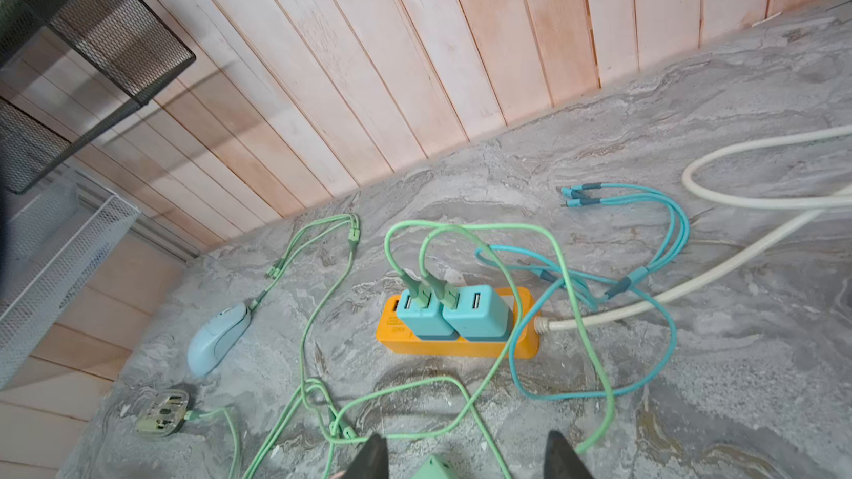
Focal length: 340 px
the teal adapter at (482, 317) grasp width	5.1 centimeters
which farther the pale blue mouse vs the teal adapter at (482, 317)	The pale blue mouse
